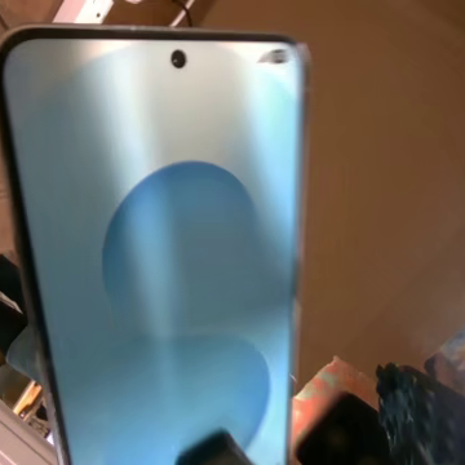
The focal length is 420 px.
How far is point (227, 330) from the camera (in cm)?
10.6
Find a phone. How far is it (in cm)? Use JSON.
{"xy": [150, 115], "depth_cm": 8.3}
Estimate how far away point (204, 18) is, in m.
0.793
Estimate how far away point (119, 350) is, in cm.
9.7
